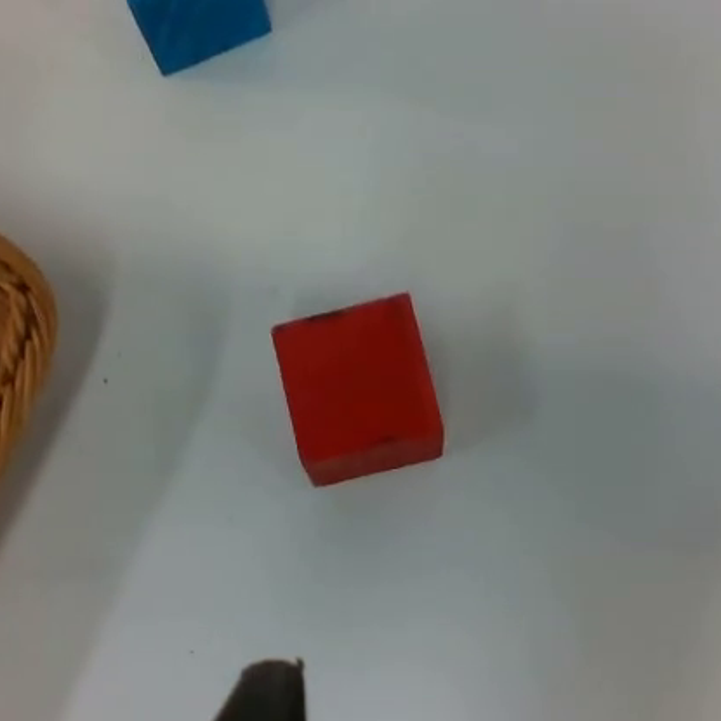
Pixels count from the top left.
Tell me which of the blue cube near x=185, y=33 and the red cube near x=358, y=386 sits nearer to the lens. That would be the red cube.
Please check if the red cube near x=358, y=386's width goes beyond 0.03 m. Return a boolean. true
